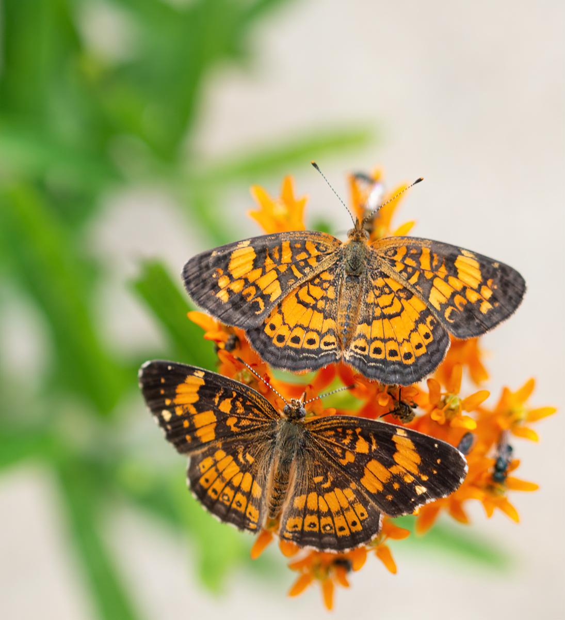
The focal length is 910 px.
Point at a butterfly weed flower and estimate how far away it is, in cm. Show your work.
Position in the image: (383, 399)
Opposite edges: (281, 188), (464, 523)
Apparent span = sqrt((464 - 281)**2 + (523 - 188)**2) = 382 px
True span ~ 4.4 cm
Depth = focal length * true span / apparent span = 910 * 4.4 / 382 = 10.5 cm
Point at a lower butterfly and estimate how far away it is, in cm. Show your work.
Position in the image: (293, 459)
Opposite edges: (151, 412), (451, 492)
Apparent span = sqrt((451 - 151)**2 + (492 - 412)**2) = 310 px
True span ~ 3.5 cm
Depth = focal length * true span / apparent span = 910 * 3.5 / 310 = 10.3 cm
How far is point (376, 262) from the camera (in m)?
0.11
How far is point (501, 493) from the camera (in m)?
0.10
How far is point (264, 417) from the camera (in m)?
0.10
